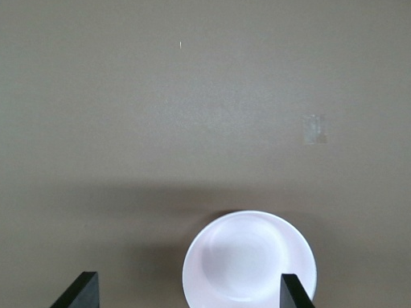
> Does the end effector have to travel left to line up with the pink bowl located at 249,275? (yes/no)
no
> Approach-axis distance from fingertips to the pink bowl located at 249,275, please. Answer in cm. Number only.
14.9
